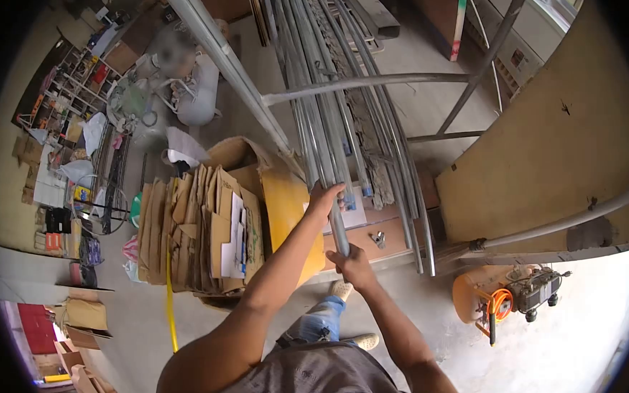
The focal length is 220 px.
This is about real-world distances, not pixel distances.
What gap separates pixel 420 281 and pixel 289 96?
128.0cm

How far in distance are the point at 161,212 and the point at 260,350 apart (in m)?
0.57

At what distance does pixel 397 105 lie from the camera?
4.570 ft

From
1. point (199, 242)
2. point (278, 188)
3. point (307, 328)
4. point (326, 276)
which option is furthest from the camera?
point (326, 276)

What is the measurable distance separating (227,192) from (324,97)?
0.52 metres

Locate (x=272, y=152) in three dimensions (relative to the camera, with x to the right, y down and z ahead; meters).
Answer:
(-0.182, -0.190, 0.924)

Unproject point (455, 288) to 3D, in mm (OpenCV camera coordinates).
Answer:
(848, 555, 1050)

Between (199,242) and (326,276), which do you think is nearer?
(199,242)

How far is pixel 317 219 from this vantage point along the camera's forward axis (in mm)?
499

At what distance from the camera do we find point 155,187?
2.046 ft

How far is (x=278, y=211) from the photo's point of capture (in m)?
0.85

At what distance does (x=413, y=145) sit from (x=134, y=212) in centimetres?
195.2

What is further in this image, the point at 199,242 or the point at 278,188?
the point at 278,188

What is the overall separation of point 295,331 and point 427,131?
163.0 cm

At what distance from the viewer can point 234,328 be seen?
0.844 feet

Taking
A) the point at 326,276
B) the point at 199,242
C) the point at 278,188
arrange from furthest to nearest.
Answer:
the point at 326,276 > the point at 278,188 > the point at 199,242

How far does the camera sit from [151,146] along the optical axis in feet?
4.83

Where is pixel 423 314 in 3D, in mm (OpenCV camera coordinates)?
(731, 789, 1193)

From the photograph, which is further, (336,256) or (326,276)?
(326,276)

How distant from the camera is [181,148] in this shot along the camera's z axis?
620 mm

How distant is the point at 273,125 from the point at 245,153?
39.0 centimetres

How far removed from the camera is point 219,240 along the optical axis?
0.50m

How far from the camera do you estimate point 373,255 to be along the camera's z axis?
3.796 feet
